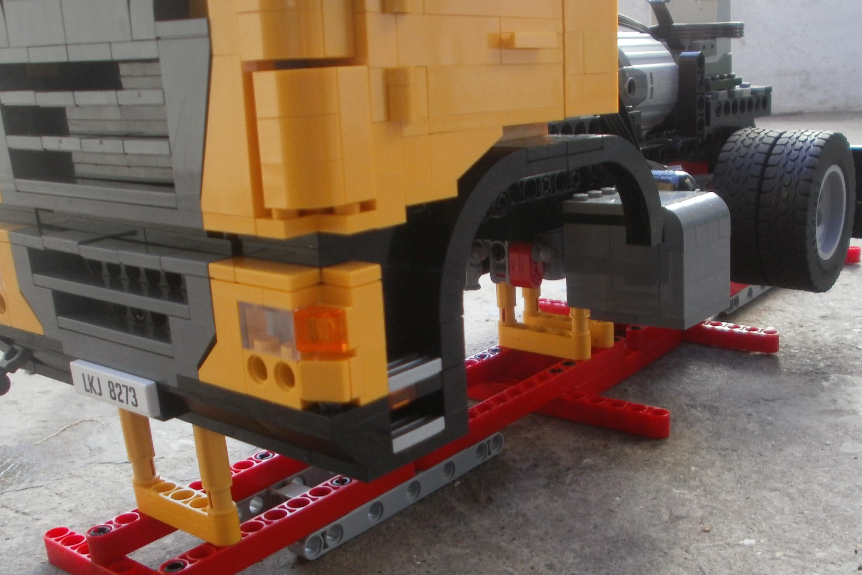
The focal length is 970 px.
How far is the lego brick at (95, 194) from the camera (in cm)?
22.2
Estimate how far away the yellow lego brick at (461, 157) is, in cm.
20.6
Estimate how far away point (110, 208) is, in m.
0.222
